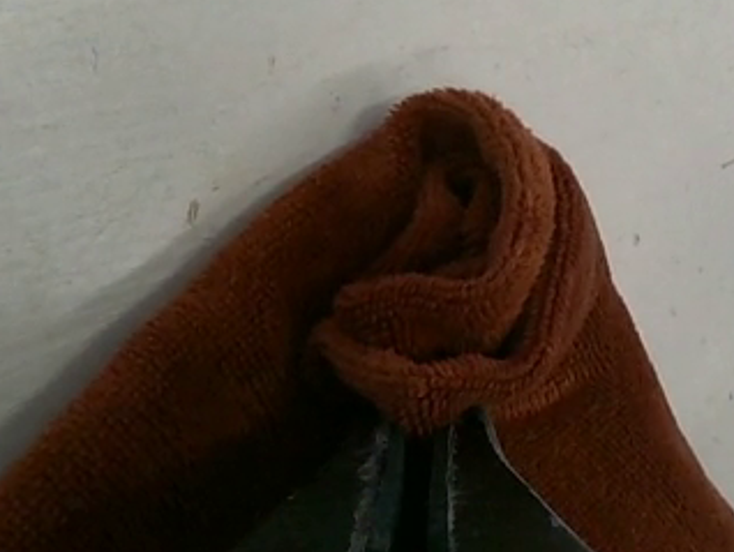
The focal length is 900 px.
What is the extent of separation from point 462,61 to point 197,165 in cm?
5.9

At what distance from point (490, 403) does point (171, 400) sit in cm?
4.5

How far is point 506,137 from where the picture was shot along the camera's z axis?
14.2 centimetres

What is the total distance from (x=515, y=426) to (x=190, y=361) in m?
0.057

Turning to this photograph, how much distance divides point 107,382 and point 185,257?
2.2 centimetres

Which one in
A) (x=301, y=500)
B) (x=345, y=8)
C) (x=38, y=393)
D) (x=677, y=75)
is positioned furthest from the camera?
(x=677, y=75)

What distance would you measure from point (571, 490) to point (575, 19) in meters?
0.099

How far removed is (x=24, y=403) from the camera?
0.127 metres

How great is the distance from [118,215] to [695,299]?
6.18 inches

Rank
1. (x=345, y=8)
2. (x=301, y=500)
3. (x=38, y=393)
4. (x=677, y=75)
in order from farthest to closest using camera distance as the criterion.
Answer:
(x=677, y=75)
(x=345, y=8)
(x=38, y=393)
(x=301, y=500)

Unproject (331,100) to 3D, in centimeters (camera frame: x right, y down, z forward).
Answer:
(-0.6, -2.9, 15.2)

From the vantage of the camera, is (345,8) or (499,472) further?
(345,8)

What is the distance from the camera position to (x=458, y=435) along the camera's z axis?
0.385 ft

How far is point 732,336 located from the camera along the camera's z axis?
24.5 centimetres

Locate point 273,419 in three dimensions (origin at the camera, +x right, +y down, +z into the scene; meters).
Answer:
(-0.014, 0.022, 0.140)

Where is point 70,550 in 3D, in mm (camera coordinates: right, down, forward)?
(-39, 36, 125)

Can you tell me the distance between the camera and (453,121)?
5.82 inches

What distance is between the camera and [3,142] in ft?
0.399

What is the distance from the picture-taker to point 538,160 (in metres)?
0.141

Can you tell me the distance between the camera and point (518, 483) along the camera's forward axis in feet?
0.326

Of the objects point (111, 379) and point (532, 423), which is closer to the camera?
point (111, 379)

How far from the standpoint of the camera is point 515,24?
0.178 metres

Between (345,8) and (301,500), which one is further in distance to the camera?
(345,8)
